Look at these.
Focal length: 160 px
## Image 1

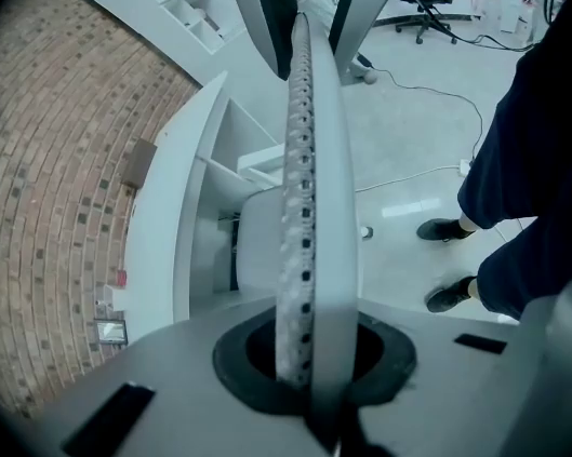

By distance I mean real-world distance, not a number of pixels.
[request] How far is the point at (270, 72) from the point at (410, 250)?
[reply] Roughly 137.0 centimetres.
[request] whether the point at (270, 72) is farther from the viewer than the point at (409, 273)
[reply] Yes.
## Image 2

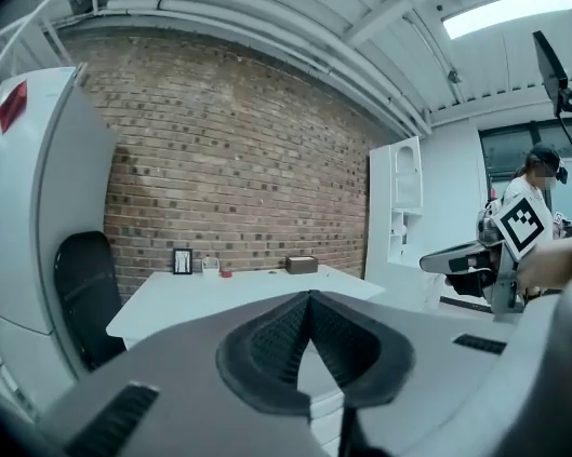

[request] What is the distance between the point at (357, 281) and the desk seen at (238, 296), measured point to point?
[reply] approx 67.1 centimetres
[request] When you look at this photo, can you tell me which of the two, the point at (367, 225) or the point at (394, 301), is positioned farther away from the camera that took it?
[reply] Probably the point at (367, 225).
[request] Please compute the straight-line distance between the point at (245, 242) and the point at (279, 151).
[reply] ~67.7 centimetres
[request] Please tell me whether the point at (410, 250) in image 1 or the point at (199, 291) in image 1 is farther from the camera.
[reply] That's the point at (199, 291) in image 1.
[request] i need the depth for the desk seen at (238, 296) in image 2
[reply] It's about 71.5 centimetres away.
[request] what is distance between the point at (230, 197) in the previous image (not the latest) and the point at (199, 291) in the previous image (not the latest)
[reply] Approximately 52.1 centimetres.
